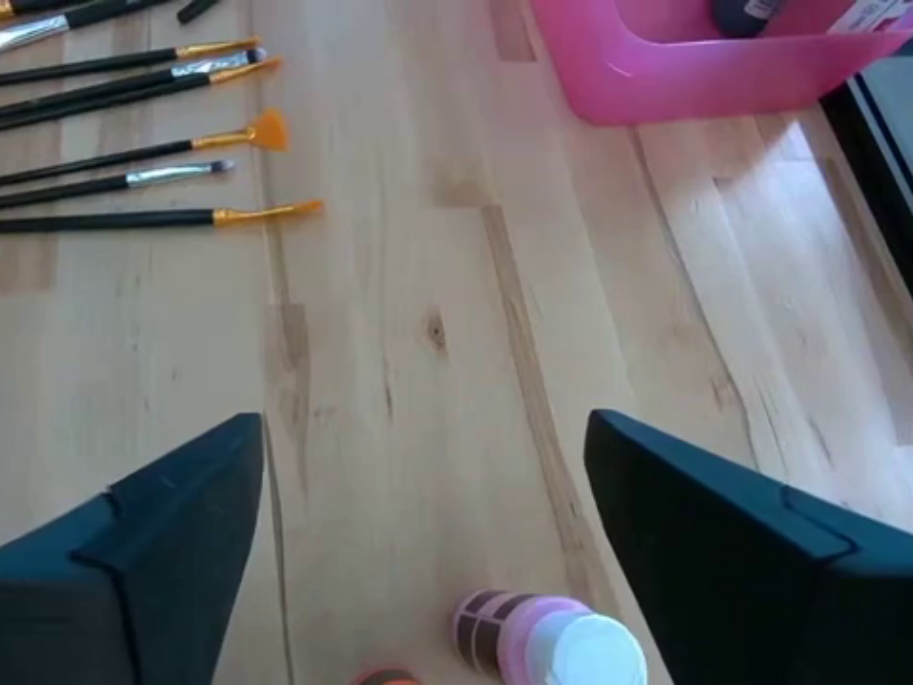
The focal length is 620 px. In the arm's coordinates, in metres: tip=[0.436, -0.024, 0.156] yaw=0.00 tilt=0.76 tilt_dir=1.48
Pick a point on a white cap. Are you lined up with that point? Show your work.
White cap: pixel (584, 649)
Spot straight below the gripper: (371, 532)
Gap right in the image ~ 0.049 m
Gap up in the image ~ -0.038 m
Image right, in the arm's axes = (cos(yaw), sin(yaw)) = (cos(0.00), sin(0.00)) = (1.000, 0.000)
Image up, in the arm's axes = (-sin(yaw), cos(yaw)) = (0.000, 1.000)
Move = gap right * image right + gap up * image up = 0.049 * (1.000, 0.000) + (-0.038) * (0.000, 1.000) = (0.049, -0.038) m
New position = tip + move = (0.436, -0.024) + (0.049, -0.038) = (0.485, -0.062) m
Distance to move = sqrt(0.049**2 + (-0.038)**2) = 0.062 m
Lined up (within 0.02 m)? 0.062 >= 0.02, so no
